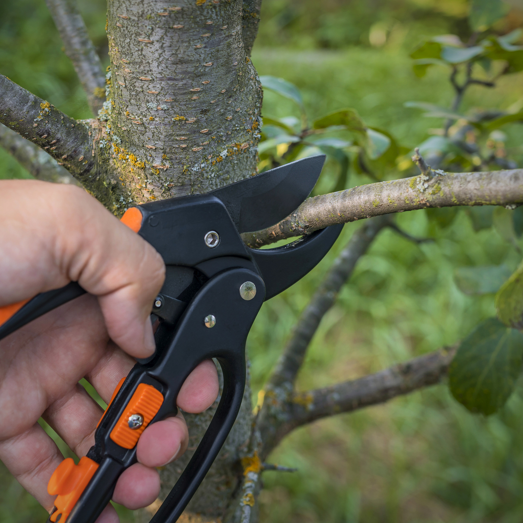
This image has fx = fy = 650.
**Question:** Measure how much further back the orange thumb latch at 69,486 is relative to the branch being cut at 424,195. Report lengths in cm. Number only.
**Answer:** 5.2

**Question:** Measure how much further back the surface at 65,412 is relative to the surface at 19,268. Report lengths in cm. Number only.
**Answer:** 7.8

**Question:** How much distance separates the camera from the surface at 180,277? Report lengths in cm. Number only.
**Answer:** 31.8

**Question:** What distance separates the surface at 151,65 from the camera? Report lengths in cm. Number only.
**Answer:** 28.0

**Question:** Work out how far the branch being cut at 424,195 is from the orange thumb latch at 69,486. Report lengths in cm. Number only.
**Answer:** 21.1

